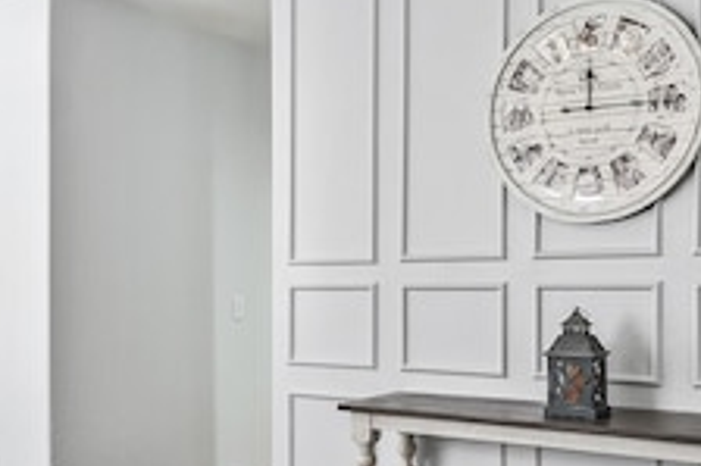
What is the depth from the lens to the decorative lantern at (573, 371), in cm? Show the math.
Opposite edges: (576, 307), (575, 422)
Real size across the line of sight ≈ 36.7 cm
Size in the image = √((576 − 575)² + (422 − 307)²) = 115 px
Focal length ≈ 970 px
Distance from the camera = focal length × real size ÷ size in the image = 970 × 36.7 ÷ 115 = 309.6 cm
